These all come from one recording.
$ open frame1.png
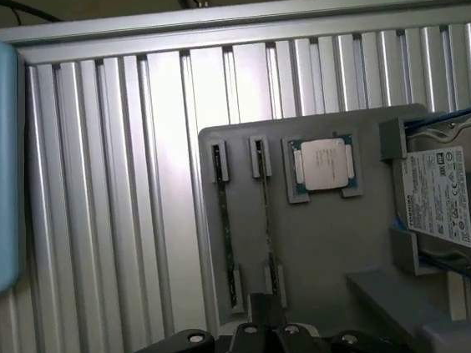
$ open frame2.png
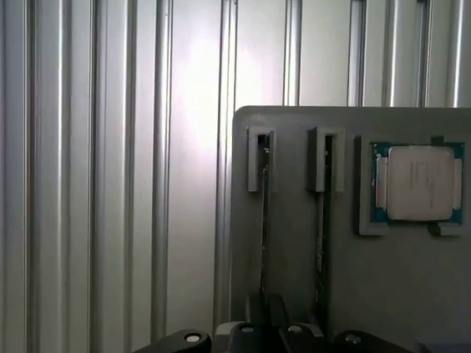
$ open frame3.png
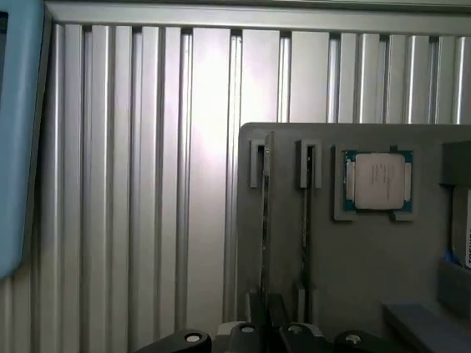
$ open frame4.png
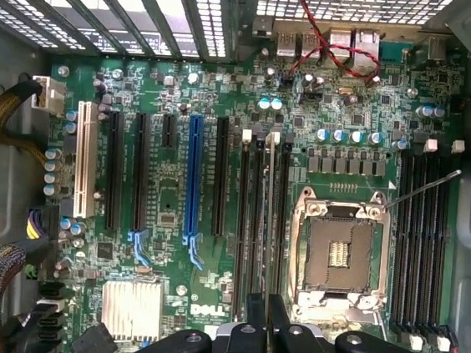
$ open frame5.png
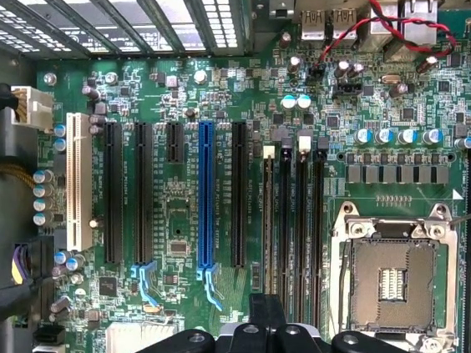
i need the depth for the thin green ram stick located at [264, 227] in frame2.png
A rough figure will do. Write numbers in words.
twenty centimetres
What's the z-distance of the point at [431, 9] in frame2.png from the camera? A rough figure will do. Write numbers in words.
twenty centimetres
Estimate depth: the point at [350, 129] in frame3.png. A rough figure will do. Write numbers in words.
twenty-six centimetres
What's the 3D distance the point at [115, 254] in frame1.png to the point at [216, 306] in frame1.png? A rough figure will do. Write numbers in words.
ten centimetres
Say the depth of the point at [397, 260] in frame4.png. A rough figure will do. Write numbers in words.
twenty-five centimetres
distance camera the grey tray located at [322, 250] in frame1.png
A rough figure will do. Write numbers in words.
twenty-nine centimetres
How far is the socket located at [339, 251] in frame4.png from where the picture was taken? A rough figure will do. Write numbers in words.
twenty-five centimetres
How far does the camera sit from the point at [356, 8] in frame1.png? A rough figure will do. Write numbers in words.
thirty centimetres
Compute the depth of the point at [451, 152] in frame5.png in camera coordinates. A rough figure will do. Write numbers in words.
twenty centimetres
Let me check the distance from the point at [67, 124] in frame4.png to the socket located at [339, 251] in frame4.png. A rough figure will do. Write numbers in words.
twenty-three centimetres
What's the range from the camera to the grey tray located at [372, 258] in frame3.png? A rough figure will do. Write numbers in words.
twenty-six centimetres
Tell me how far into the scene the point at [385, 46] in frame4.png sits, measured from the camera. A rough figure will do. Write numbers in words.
twenty-four centimetres
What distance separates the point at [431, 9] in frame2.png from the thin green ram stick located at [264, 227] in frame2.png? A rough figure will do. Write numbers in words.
seventeen centimetres
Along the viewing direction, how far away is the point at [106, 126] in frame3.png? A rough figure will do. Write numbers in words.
twenty-seven centimetres
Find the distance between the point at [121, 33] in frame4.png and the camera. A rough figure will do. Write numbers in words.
twenty-one centimetres
